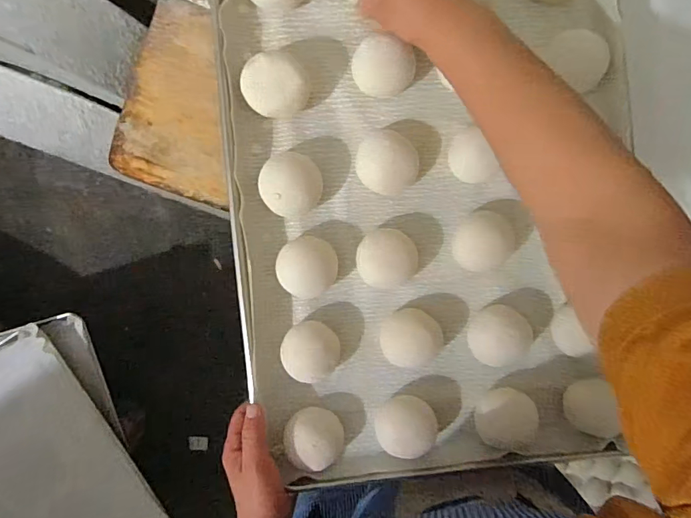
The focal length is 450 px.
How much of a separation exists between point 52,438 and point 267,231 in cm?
89.4

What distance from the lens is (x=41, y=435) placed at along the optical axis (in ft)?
3.234

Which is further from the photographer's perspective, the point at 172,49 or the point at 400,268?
the point at 172,49

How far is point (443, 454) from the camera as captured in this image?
474mm

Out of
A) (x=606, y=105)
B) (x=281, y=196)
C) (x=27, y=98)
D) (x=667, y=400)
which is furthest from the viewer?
(x=27, y=98)

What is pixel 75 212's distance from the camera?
1.275 meters

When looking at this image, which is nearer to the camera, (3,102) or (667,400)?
(667,400)

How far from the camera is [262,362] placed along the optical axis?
1.473 ft

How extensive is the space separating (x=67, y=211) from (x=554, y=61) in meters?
1.301

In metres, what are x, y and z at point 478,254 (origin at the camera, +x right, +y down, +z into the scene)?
(0.141, -0.005, 0.471)

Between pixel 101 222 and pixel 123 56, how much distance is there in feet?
2.628

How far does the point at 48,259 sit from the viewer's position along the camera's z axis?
122.0cm

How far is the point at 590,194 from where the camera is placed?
31.5cm

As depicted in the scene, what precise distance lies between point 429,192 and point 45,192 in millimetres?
1264

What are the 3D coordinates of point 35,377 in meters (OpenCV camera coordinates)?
(-0.670, 0.257, 0.961)

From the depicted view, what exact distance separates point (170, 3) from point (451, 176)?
1.279 ft

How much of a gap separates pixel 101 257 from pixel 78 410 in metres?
0.464

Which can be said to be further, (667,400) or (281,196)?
(281,196)

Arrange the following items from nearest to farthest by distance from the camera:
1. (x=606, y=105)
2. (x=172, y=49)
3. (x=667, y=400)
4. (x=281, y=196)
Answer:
1. (x=667, y=400)
2. (x=281, y=196)
3. (x=606, y=105)
4. (x=172, y=49)

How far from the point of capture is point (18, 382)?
95.9cm

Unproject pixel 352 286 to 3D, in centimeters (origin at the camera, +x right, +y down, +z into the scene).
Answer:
(0.7, 3.0, 47.8)

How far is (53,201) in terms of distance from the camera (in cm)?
128.9

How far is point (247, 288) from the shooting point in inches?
17.42
